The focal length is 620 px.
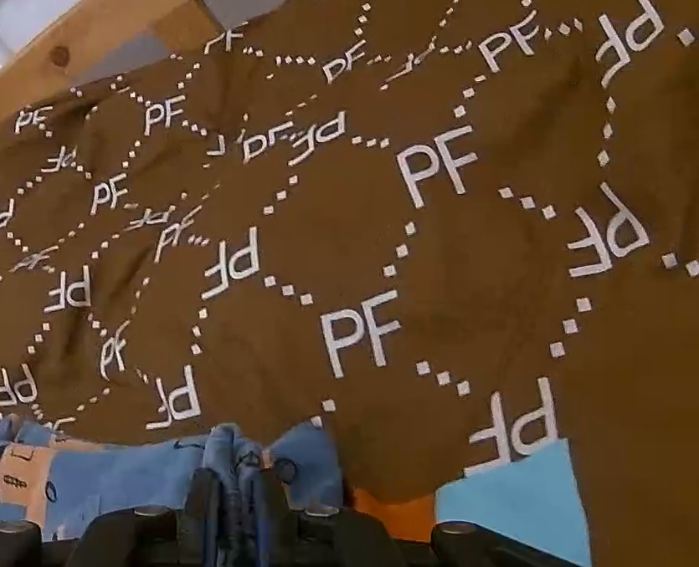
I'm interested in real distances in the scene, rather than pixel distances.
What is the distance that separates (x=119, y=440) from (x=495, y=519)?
0.600 ft

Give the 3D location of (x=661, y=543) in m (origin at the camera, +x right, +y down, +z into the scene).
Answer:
(0.083, 0.063, 0.137)

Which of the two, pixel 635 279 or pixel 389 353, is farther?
pixel 389 353

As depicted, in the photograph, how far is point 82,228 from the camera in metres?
0.419

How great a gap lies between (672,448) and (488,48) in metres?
0.182

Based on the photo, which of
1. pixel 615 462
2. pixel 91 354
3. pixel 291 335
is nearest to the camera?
pixel 615 462

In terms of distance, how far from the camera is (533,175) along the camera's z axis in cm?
22.5

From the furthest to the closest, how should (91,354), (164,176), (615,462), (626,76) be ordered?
(164,176) > (91,354) > (626,76) > (615,462)

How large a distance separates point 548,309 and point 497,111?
80mm

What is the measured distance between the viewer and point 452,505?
187mm

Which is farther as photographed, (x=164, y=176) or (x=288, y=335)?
(x=164, y=176)

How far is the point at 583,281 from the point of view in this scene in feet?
0.664

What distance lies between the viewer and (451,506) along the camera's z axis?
0.613 feet

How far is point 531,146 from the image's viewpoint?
225 millimetres

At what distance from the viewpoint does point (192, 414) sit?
0.258 m

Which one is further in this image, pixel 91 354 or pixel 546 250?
pixel 91 354

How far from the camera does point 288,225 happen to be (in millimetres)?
268

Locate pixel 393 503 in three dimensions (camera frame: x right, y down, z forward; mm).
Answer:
(16, 73, 200)

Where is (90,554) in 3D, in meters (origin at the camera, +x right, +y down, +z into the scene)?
(-0.034, 0.037, 0.073)

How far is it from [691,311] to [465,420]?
8.3cm

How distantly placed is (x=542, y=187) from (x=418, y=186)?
0.158 ft

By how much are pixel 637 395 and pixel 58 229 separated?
401 mm

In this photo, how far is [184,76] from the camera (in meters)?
0.444
